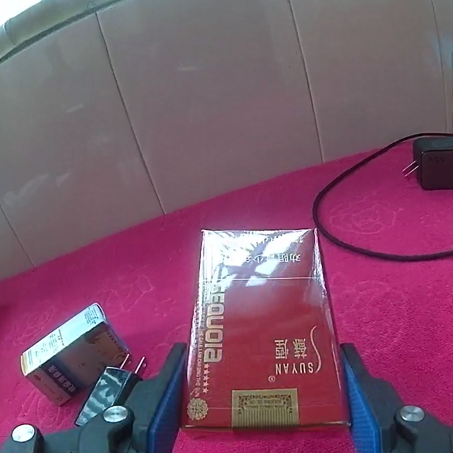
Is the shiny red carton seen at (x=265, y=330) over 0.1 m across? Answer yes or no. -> no
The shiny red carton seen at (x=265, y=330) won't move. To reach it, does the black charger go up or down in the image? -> down
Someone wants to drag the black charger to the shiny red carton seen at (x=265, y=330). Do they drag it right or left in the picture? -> left
